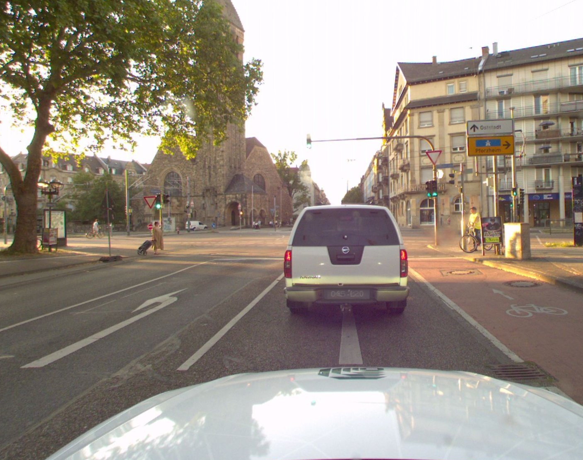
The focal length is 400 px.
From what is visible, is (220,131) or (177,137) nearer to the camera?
(220,131)

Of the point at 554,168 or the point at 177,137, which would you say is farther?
the point at 554,168

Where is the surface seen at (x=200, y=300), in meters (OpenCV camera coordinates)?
(-1.67, 1.32, 8.07)

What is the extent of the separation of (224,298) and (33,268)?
1087cm

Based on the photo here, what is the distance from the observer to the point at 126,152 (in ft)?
89.6

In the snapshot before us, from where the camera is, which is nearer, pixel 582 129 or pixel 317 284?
pixel 317 284

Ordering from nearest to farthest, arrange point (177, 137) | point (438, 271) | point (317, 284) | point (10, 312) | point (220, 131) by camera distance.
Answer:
1. point (317, 284)
2. point (10, 312)
3. point (438, 271)
4. point (220, 131)
5. point (177, 137)

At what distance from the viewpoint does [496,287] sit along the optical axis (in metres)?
7.63

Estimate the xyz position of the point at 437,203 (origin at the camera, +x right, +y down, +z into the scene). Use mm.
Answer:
(18378, -3222, 47800)

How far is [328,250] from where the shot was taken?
5.62 metres

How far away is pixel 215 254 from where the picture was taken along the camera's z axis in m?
18.6

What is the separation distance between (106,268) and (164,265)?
219 cm

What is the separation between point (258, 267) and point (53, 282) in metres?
5.82

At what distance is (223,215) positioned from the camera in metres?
79.8

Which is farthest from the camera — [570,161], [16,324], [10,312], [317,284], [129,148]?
[570,161]

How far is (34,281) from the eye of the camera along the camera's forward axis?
13.1 metres

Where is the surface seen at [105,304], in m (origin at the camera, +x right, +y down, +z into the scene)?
(-3.48, 1.40, 8.35)

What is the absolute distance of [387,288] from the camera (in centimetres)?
534

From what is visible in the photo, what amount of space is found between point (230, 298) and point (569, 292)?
20.7ft

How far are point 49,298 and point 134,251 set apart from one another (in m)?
14.3

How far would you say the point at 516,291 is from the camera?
717 cm

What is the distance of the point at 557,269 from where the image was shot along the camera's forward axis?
838 cm

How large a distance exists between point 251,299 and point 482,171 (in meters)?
44.6
